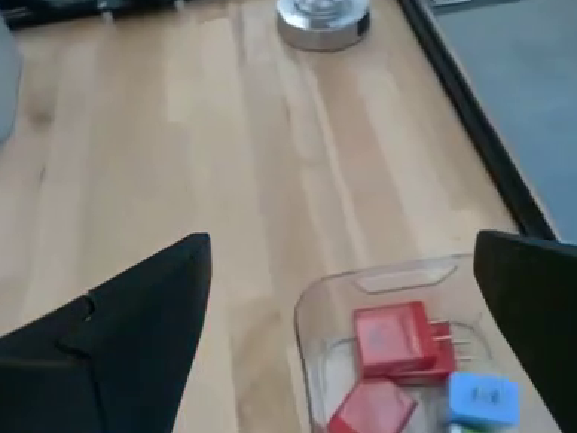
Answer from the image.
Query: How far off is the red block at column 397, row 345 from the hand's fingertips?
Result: Roughly 27.6 centimeters.
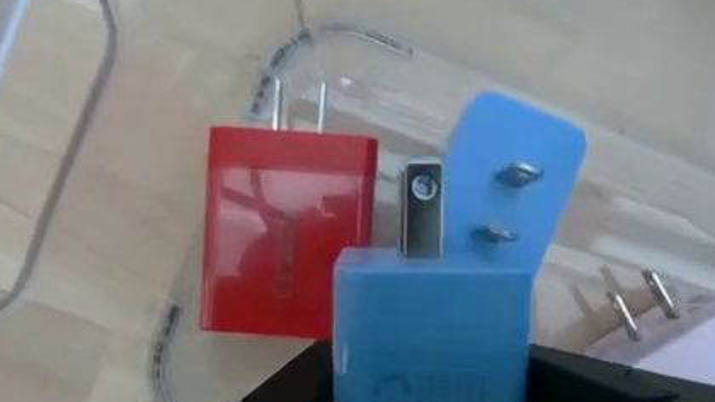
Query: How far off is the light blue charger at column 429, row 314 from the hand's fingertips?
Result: Roughly 3.1 centimeters.
